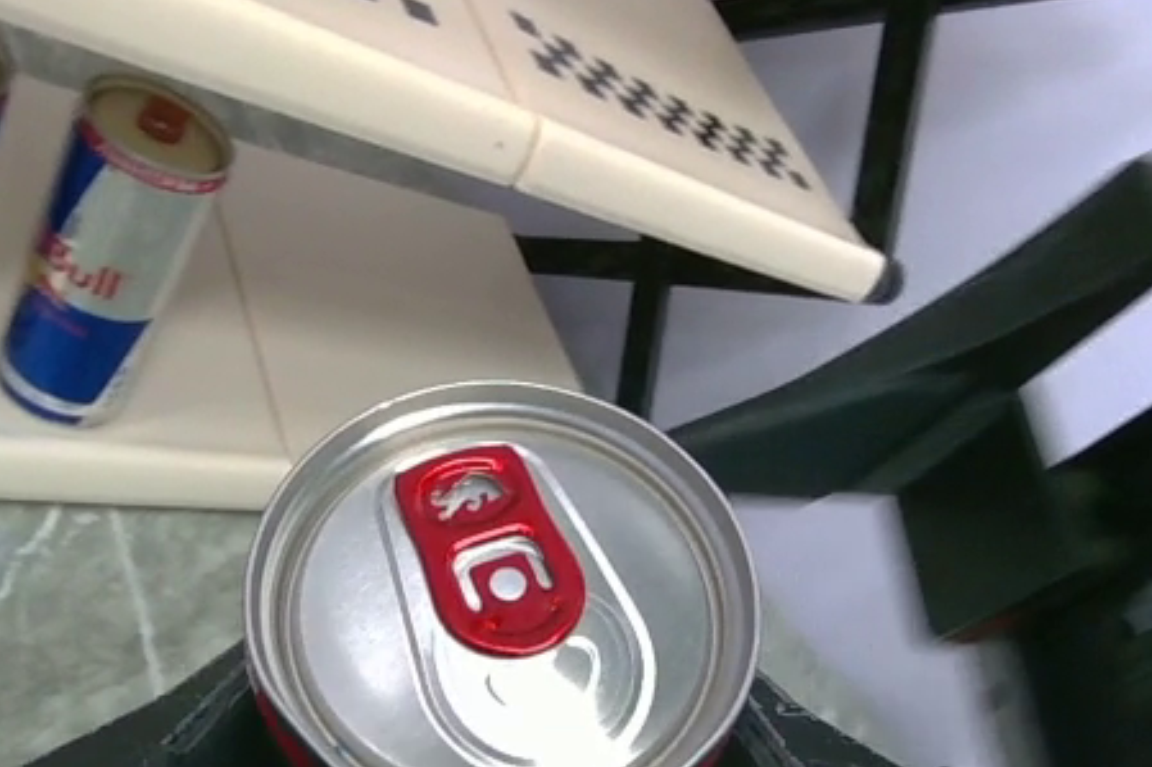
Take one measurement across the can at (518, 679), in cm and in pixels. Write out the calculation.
True size ≈ 5.0 cm
Edges: (290, 764), (756, 591)
Size in the image = √((756 − 290)² + (764 − 591)²) = 497 px
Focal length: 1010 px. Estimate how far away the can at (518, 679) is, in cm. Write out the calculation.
Depth = focal length × true size ÷ size in the image = 1010 × 5.0 ÷ 497 = 10.2 cm
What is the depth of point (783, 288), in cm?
55.4
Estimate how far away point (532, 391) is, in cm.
11.3
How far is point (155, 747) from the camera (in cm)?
9.4
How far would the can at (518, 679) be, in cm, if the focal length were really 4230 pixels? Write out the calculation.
Depth = focal length × true size ÷ size in the image = 4230 × 5.0 ÷ 497 = 42.6 cm
